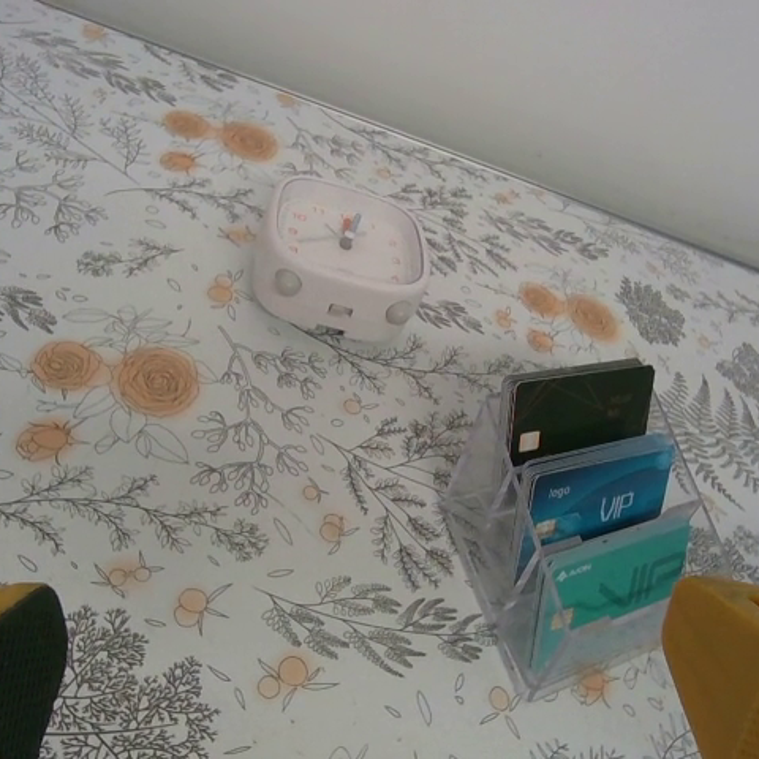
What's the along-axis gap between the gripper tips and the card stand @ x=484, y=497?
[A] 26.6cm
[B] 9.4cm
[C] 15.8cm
[C]
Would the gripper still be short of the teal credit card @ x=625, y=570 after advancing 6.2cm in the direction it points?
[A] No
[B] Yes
[B]
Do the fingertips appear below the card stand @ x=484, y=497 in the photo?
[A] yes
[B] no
[A]
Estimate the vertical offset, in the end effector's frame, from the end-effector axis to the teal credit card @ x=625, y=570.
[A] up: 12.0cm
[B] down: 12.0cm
[B]
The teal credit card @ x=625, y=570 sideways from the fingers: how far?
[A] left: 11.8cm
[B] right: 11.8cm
[B]
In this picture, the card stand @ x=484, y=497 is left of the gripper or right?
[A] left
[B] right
[B]
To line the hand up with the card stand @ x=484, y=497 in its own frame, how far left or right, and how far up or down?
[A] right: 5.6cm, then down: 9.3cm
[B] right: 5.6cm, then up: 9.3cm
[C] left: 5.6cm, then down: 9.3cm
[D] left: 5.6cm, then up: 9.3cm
[A]
